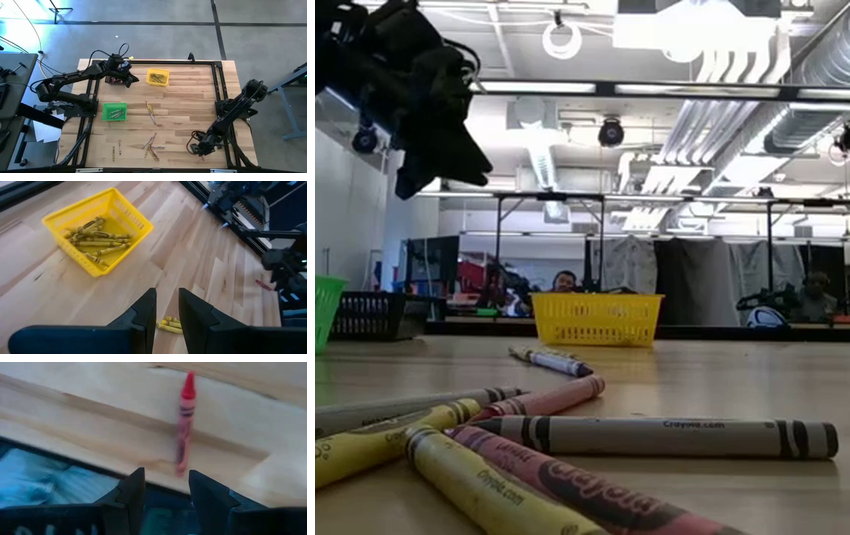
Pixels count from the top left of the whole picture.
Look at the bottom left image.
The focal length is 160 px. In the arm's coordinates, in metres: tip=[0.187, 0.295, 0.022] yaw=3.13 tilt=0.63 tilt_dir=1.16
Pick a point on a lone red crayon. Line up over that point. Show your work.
Lone red crayon: pixel (184, 419)
Where the gripper would land: (178, 446)
Offset right in the picture: about 0.001 m
Offset up in the picture: about 0.029 m
Picture right, in the arm's axes = (cos(yaw), sin(yaw)) = (cos(3.13), sin(3.13)) = (-1.000, 0.012)
Picture up, in the arm's axes = (-sin(yaw), cos(yaw)) = (-0.012, -1.000)
Move = offset right * picture right + offset up * picture up = 0.001 * (-1.000, 0.012) + 0.029 * (-0.012, -1.000) = (-0.001, -0.029) m
New position = tip + move = (0.187, 0.295) + (-0.001, -0.029) = (0.186, 0.266) m
Length of the move = sqrt((-0.001)^2 + (-0.029)^2) = 0.029 m
Already lined up (within 0.02 m)? 0.029 >= 0.02, so no
